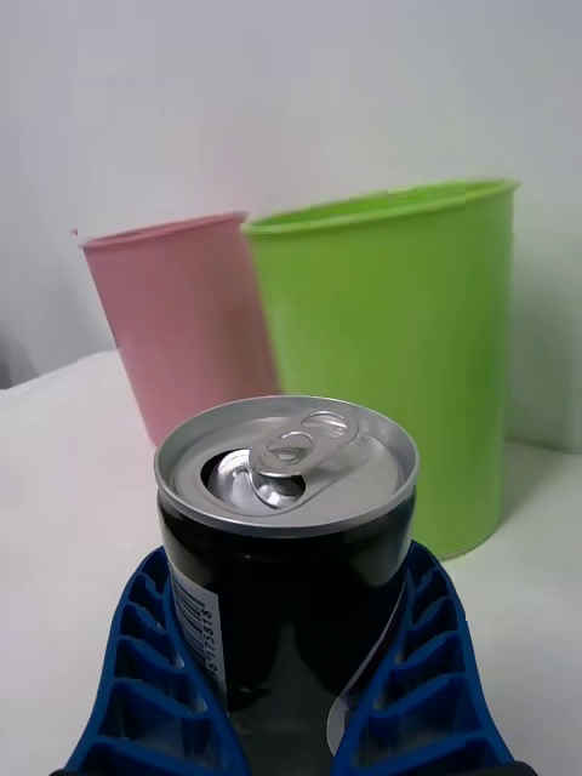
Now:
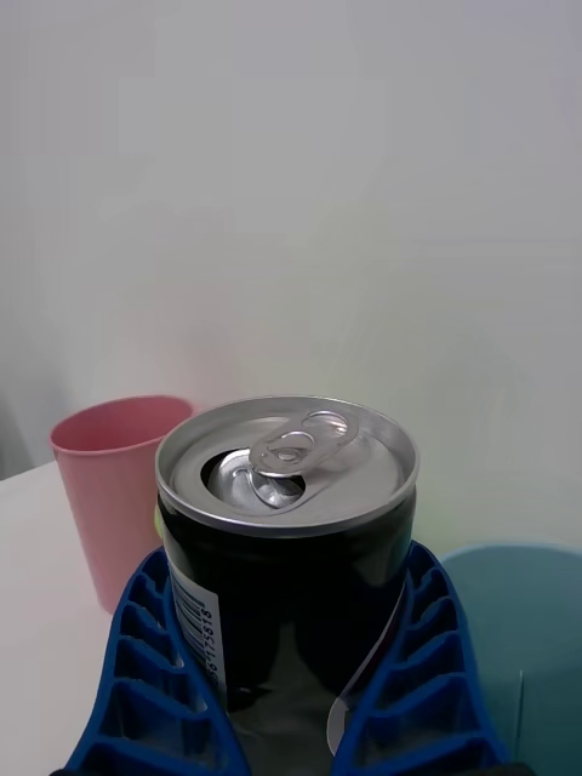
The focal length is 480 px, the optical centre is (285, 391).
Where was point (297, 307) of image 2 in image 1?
[368, 18]
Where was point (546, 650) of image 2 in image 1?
out of view
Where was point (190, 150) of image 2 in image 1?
out of view
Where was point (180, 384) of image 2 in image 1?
[213, 212]
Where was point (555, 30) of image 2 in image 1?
out of view
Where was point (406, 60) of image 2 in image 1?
out of view
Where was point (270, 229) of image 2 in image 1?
out of view
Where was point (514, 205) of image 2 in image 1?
out of view
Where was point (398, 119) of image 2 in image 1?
out of view
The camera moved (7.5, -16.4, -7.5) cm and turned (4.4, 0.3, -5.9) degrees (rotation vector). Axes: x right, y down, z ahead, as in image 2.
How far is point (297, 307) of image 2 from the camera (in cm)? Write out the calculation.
Same point in image 1: (368, 18)
Lens distortion: too large to triangulate
Estimated depth: about 44.5 cm
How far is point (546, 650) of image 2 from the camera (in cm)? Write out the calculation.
Same point in image 1: out of view, so can't triangulate
Estimated depth: about 30.5 cm
